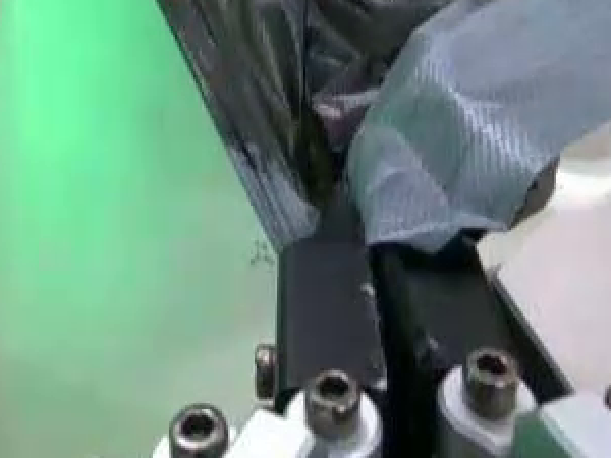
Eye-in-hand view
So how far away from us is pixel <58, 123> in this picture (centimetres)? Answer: 21.0
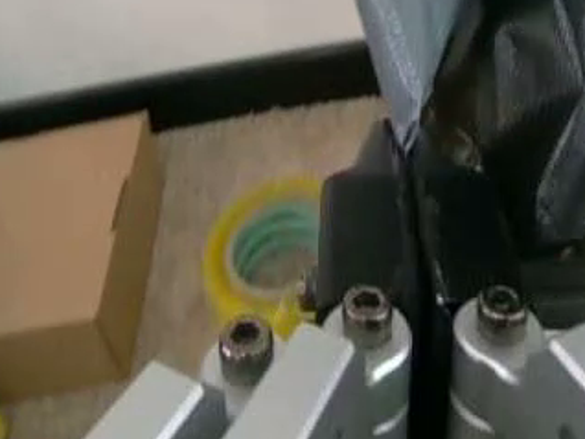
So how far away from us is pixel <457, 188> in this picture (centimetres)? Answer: 11.1
